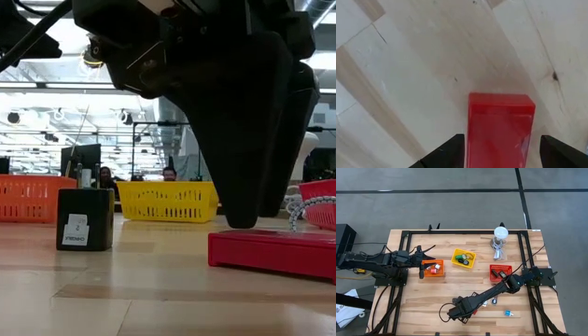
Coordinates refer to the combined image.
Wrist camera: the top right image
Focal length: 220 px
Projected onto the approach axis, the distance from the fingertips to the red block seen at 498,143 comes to 0.7cm.
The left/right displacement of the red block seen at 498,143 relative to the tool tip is 0.2cm left.
